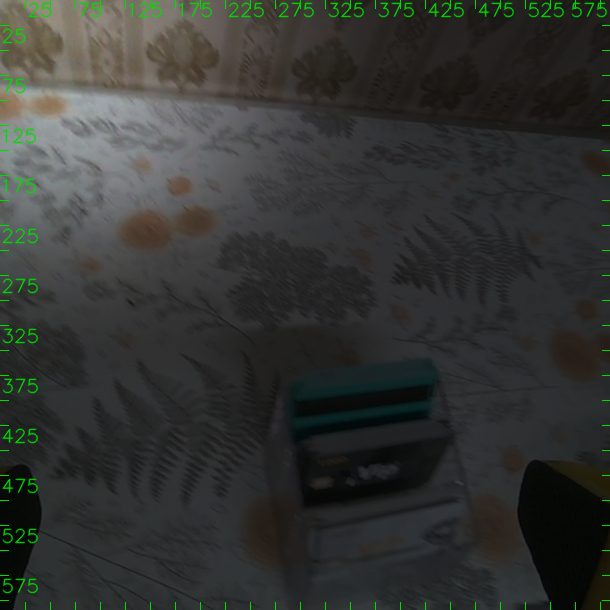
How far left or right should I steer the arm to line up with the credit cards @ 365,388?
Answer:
Estimate: 53 millimetres right.
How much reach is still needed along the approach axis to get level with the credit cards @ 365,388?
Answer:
Approx. 164 millimetres.
